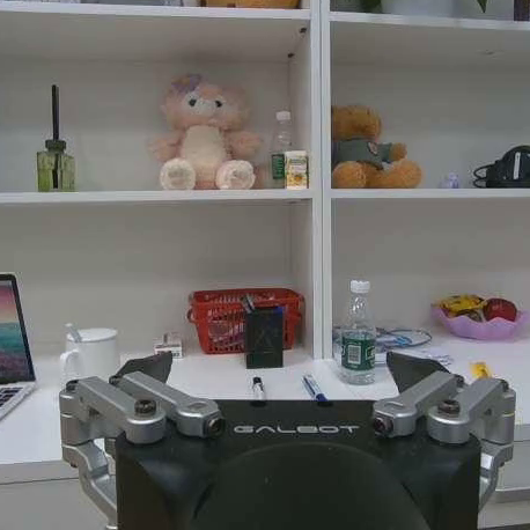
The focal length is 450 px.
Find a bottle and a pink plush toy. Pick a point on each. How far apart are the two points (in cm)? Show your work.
Bottle: at (358, 333), depth ≈ 77.3 cm
Pink plush toy: at (203, 154), depth ≈ 96.6 cm
Difference across the image ≈ 45.4 cm
Depth difference = 96.6 - 77.3 = 19.3 cm
Total distance = sqrt(difference across the image^2 + depth difference^2) = sqrt(45.4^2 + 19.3^2) = 49.3 cm
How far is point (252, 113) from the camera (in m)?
1.111
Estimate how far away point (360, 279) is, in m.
1.190
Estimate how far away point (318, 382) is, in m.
0.804
